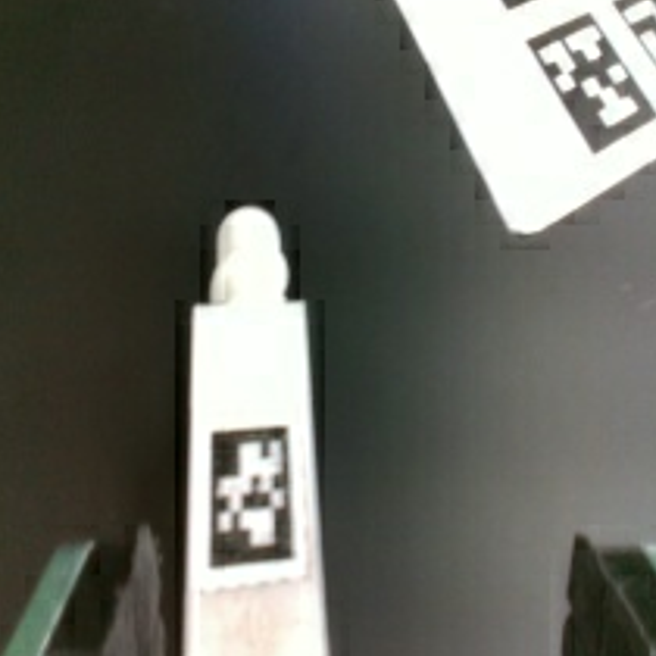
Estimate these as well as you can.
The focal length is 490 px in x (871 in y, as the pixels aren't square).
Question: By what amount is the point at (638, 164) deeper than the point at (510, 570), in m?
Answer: 0.070 m

